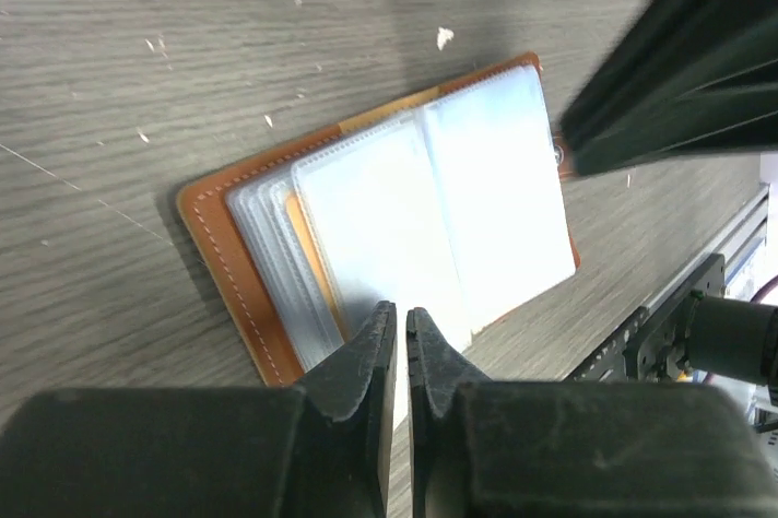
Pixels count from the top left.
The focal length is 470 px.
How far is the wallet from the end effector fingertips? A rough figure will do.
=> 43mm in a straight line.
